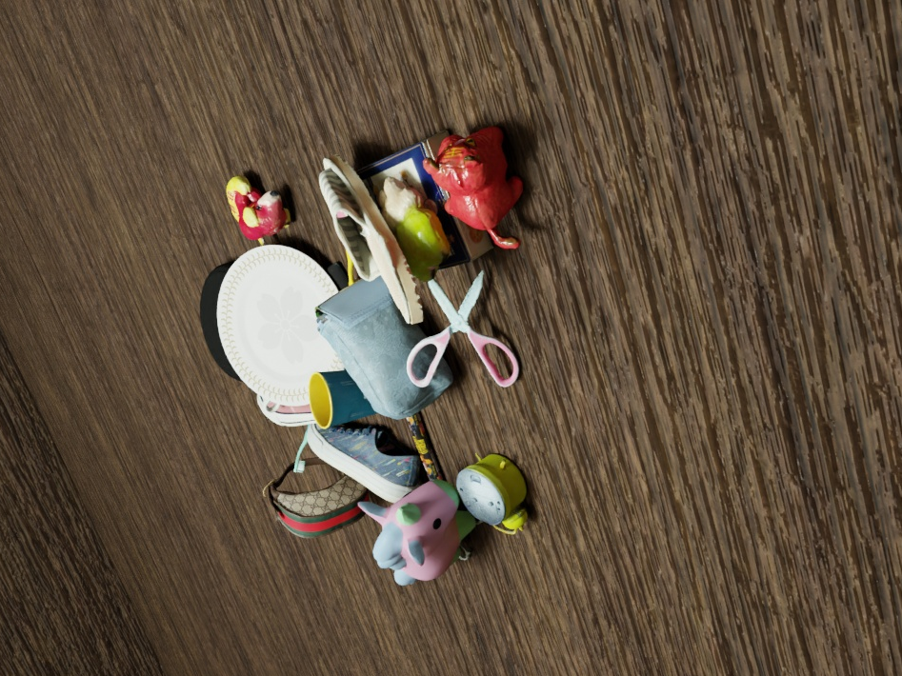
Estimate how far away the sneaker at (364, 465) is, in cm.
132.8
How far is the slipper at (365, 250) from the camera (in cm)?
100.0
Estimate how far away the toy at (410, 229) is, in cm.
97.3
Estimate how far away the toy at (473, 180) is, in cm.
89.4
